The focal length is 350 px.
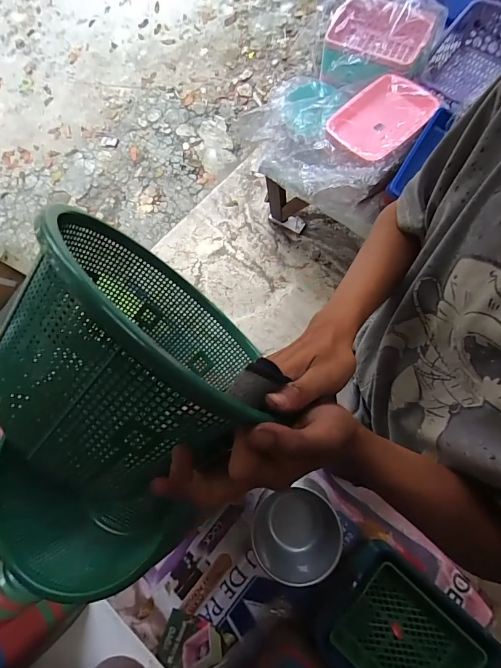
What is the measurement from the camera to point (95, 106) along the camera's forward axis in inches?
74.86

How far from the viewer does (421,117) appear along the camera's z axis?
100.5 cm

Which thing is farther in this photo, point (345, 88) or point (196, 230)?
point (196, 230)

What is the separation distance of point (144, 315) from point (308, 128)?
3.087 ft

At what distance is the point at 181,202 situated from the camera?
68.31 inches

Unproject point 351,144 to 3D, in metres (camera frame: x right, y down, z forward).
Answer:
(0.292, -0.550, 1.005)

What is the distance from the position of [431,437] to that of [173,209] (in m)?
1.642

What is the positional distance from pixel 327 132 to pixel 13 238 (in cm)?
163.1

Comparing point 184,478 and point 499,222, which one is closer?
point 184,478

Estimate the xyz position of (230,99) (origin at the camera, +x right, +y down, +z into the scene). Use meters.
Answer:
(-0.108, -1.262, 1.860)

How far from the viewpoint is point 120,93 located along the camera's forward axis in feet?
6.311

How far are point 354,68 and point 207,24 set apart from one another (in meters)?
1.479

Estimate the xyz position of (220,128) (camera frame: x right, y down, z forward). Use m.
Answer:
(-0.160, -1.078, 1.813)

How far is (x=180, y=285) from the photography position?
422 millimetres

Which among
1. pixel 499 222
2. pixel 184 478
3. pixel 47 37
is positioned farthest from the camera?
pixel 47 37

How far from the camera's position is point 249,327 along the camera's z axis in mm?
1515

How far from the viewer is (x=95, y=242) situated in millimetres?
340

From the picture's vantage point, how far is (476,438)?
317 mm

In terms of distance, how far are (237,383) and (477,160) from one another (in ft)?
0.902

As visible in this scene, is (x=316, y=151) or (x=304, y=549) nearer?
(x=304, y=549)

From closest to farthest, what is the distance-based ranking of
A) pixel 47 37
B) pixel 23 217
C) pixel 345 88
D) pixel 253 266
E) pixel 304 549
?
pixel 304 549 < pixel 345 88 < pixel 253 266 < pixel 23 217 < pixel 47 37

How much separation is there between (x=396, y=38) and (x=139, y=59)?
154.6 centimetres

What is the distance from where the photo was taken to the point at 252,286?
158.9cm
